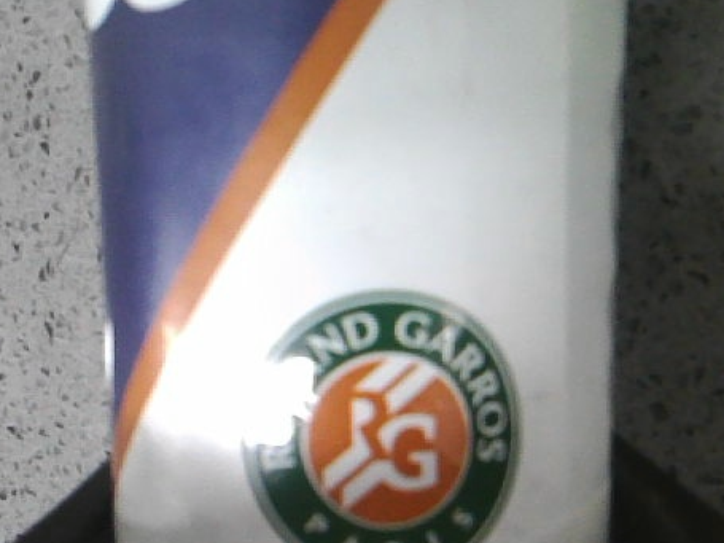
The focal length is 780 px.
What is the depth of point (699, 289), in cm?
13.5
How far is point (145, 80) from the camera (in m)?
0.08
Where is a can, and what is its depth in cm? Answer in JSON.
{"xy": [358, 112], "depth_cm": 7.4}
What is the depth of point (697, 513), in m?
0.08
